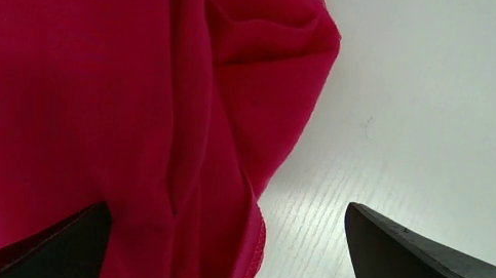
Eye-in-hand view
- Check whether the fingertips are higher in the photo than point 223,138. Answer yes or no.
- No
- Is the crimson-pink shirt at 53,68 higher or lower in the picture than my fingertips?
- Higher
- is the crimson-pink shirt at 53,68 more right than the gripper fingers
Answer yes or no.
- No
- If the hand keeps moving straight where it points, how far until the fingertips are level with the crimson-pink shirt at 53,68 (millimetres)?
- 33mm
